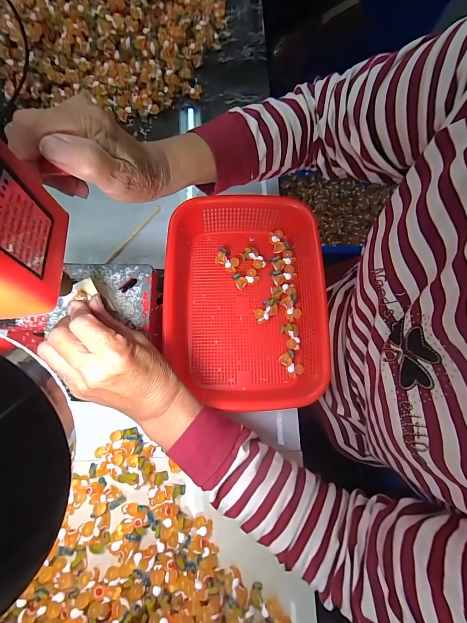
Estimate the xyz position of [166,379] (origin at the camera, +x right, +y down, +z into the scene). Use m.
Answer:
(-0.058, 0.059, 0.261)

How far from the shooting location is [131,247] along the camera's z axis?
0.41 metres

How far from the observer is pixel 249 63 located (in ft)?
1.65

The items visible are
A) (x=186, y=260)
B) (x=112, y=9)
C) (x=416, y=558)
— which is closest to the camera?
(x=416, y=558)

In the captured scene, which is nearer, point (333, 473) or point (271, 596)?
point (271, 596)

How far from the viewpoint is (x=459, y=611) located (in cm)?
17.4

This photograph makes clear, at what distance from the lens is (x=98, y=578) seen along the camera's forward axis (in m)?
0.31

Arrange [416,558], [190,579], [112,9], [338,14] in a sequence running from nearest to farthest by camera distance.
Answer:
[416,558]
[190,579]
[112,9]
[338,14]

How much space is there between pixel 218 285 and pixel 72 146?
245mm

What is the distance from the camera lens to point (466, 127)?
19.8cm

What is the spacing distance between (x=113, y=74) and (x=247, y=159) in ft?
1.05

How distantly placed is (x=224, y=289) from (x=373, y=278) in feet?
0.63

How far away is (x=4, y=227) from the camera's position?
0.437ft

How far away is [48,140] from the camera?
17.1 centimetres

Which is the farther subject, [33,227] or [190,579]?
[190,579]

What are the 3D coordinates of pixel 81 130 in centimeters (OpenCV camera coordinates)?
(-9.1, -10.9, 18.0)

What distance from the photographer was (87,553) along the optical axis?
32.0cm

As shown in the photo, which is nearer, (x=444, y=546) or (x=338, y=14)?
(x=444, y=546)

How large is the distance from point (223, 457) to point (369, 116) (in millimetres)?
317

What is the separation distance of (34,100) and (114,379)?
517 mm

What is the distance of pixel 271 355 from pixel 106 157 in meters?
0.28

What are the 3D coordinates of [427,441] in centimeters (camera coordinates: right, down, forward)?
(13.9, 9.3, 21.4)

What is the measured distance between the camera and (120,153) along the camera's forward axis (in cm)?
19.9
